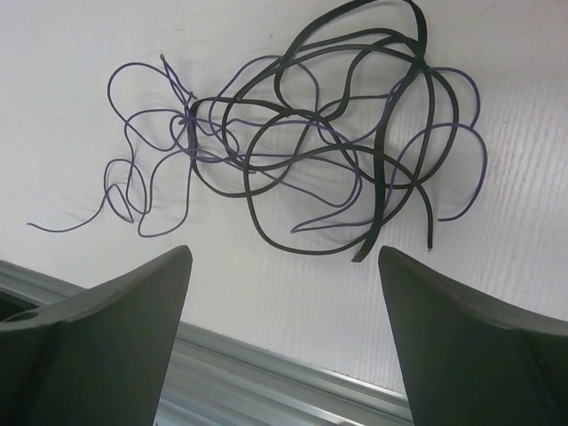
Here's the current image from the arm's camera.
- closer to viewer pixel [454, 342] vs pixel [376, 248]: pixel [454, 342]
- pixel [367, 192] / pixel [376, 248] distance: 4.3 cm
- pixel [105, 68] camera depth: 32.8 cm
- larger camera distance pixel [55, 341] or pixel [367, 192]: pixel [367, 192]
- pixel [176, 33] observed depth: 29.3 cm
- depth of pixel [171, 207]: 32.8 cm
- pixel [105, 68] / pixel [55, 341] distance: 33.6 cm
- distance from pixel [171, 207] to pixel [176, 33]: 15.2 cm
